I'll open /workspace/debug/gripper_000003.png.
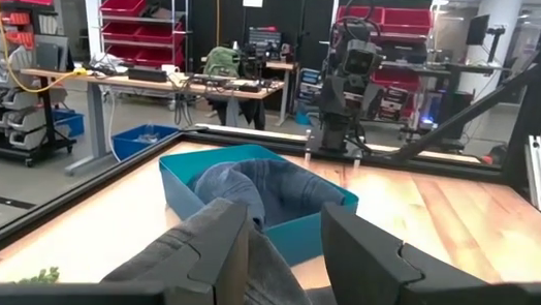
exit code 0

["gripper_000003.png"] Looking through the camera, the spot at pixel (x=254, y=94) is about 226.5 cm away.
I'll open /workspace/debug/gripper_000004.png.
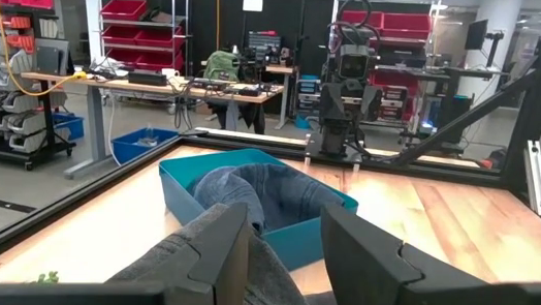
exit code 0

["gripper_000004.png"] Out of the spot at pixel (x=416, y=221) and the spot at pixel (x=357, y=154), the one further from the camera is the spot at pixel (x=357, y=154).
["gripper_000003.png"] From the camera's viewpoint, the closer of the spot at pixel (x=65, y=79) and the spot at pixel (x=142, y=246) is the spot at pixel (x=142, y=246).
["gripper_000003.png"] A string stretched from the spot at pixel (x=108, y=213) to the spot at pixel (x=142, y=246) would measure 10.9 cm.
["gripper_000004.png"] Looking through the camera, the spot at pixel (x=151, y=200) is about 53.9 cm away.
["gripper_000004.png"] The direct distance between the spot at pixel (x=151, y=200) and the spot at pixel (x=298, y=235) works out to 28.3 cm.
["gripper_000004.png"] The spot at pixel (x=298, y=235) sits 37.1 cm from the camera.
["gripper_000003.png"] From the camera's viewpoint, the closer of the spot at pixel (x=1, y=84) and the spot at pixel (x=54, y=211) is the spot at pixel (x=54, y=211).
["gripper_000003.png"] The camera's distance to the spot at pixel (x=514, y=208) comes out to 61.9 cm.
